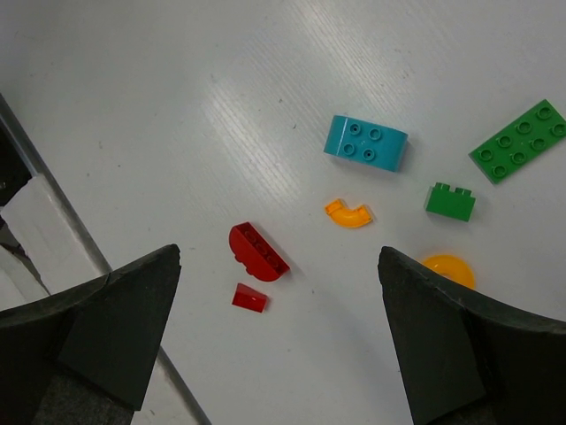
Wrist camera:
camera range to the spot at pixel 498,334 (centimeters) = 6.3
camera range to the desk at 178,107 (centimeters) = 36.1
camera range to the cyan brick at 365,142 (centimeters) = 27.0
camera range to the spot at pixel 19,391 (centimeters) = 6.5
camera range to the spot at pixel 407,139 (centimeters) = 29.5
camera range to the spot at pixel 417,347 (centimeters) = 10.3
depth of the spot at pixel 340,262 (centimeters) = 32.4
sensor-to-spot at pixel 54,299 distance (centimeters) = 8.7
